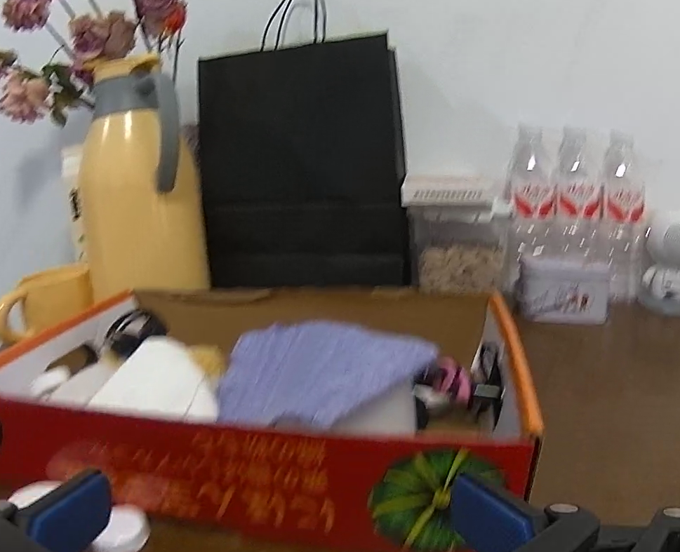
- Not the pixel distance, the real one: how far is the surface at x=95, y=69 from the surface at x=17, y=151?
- About 17.5 inches
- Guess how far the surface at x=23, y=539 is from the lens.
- About 2.5 inches
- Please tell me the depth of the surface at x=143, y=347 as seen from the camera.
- About 12.4 inches
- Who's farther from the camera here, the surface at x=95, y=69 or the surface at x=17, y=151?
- The surface at x=17, y=151
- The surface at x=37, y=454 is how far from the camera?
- About 9.5 inches
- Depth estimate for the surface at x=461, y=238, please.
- About 22.7 inches
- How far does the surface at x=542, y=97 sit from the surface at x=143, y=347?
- About 23.0 inches
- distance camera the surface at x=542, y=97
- About 24.9 inches
